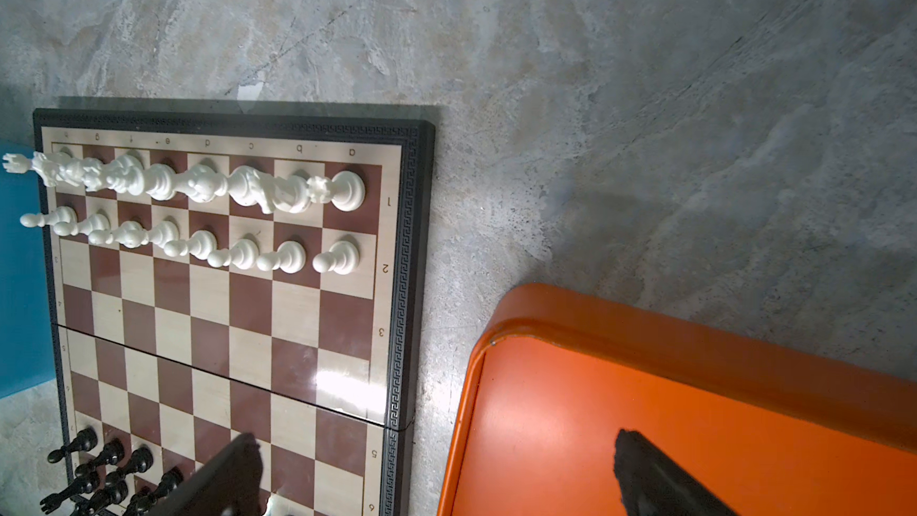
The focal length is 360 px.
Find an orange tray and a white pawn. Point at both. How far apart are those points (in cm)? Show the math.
Orange tray: pixel (799, 434), depth ≈ 14.0 cm
White pawn: pixel (285, 258), depth ≈ 18.0 cm
Offset across the image ≈ 22.8 cm
Depth offset = 18.0 - 14.0 = 4.0 cm
Straight-line distance = √(offset across the image² + depth offset²) = √(22.8² + 4.0²) = 23.1 cm
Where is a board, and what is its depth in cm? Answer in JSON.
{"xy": [197, 353], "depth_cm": 22.3}
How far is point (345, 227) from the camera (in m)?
0.18
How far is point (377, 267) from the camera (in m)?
0.18
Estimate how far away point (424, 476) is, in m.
0.20
